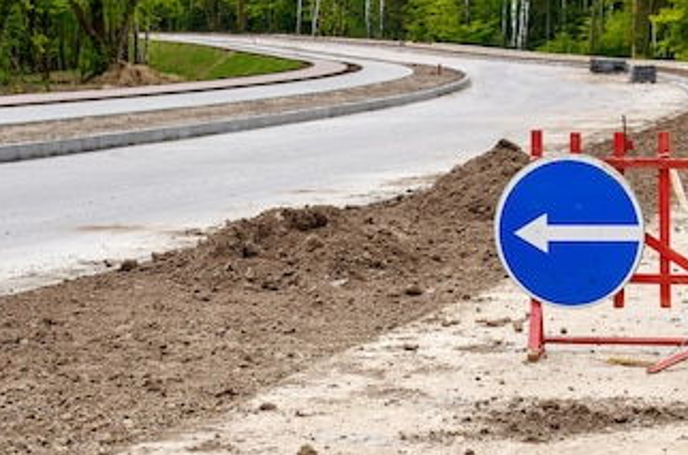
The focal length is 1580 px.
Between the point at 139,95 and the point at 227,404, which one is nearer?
the point at 227,404

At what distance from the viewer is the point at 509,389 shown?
7.86 m

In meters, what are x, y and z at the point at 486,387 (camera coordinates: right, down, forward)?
(0.71, 0.80, 7.91)

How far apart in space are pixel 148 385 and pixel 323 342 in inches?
58.3

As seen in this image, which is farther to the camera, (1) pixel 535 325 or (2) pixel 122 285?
(2) pixel 122 285

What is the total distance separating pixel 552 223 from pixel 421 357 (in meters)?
1.04

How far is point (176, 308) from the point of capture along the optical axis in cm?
1010

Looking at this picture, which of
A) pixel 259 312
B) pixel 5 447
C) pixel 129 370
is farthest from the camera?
pixel 259 312

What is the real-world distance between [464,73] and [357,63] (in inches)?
398

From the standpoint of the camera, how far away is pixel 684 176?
60.7 ft

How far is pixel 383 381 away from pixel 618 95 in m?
36.4

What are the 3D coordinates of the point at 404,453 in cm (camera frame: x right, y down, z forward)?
(26, 95, 662)

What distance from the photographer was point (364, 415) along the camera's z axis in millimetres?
7313

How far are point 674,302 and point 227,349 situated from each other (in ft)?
10.2

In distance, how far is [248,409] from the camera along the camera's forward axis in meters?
7.45

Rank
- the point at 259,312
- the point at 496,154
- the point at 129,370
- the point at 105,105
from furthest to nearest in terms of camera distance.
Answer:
the point at 105,105 → the point at 496,154 → the point at 259,312 → the point at 129,370

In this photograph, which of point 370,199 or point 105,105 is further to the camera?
point 105,105

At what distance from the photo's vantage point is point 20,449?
678 cm

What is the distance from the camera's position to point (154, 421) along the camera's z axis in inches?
287

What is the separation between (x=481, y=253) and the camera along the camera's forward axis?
497 inches

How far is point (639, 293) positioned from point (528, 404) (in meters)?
3.48

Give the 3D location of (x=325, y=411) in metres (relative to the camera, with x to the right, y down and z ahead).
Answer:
(-0.08, 0.86, 7.40)

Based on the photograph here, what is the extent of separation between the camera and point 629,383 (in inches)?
316
